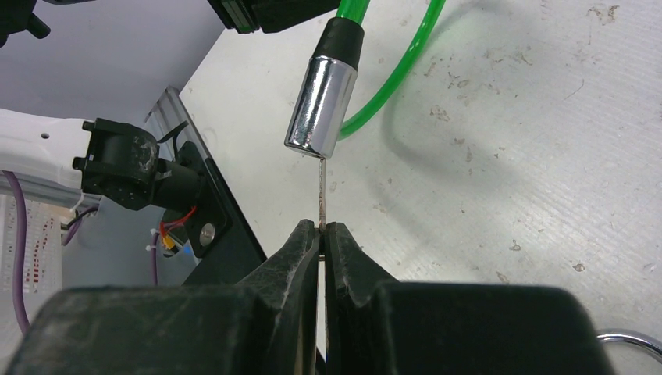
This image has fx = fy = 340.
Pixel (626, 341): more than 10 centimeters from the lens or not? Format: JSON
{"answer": true}
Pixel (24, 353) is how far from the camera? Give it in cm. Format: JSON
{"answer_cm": 3.0}
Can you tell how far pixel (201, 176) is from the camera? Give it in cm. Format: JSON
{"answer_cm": 47.5}
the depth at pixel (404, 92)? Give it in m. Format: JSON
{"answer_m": 0.331}
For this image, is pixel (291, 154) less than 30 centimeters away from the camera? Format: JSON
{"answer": false}
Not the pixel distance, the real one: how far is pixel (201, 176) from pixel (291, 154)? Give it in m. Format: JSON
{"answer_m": 0.155}
